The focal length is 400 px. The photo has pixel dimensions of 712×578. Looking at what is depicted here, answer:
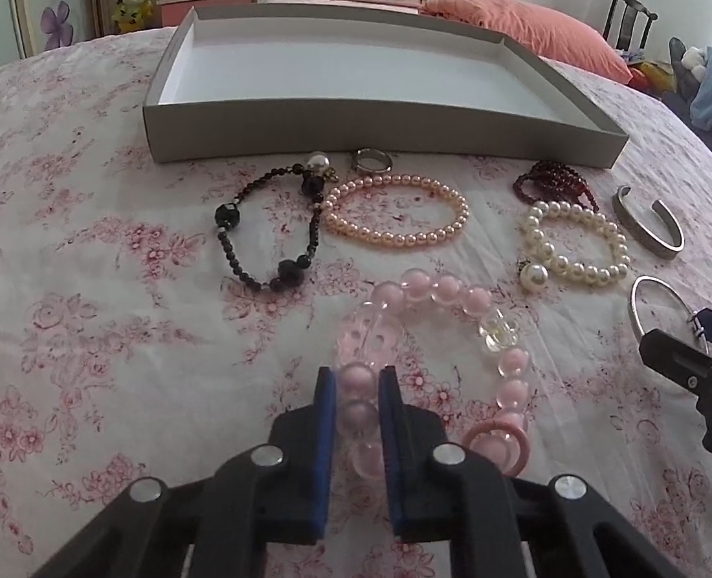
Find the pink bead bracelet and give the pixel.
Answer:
(446, 290)

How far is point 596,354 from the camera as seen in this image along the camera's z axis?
0.511 feet

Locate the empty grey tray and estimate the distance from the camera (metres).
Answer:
[377, 136], 0.203 metres

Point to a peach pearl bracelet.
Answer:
[397,213]

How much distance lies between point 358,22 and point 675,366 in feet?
1.22

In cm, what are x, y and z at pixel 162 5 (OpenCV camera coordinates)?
(-88.6, -128.7, 130.7)

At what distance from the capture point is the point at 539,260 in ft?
0.61

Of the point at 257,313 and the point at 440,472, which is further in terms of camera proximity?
the point at 257,313

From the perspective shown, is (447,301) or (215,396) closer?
(215,396)

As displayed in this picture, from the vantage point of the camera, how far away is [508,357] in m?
0.14

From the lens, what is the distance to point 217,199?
17.5cm

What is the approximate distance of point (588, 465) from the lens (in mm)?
124

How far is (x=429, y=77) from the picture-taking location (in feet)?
0.96

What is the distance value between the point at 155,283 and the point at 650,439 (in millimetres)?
223

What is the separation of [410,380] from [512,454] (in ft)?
0.15

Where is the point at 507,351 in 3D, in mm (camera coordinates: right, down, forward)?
(58, 24, 143)

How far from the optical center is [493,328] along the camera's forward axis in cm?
15.3

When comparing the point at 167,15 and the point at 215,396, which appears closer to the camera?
the point at 215,396

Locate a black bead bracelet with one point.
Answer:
(265, 243)

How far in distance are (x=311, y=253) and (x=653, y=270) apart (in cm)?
21.1

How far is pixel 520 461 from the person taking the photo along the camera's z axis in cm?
11.5
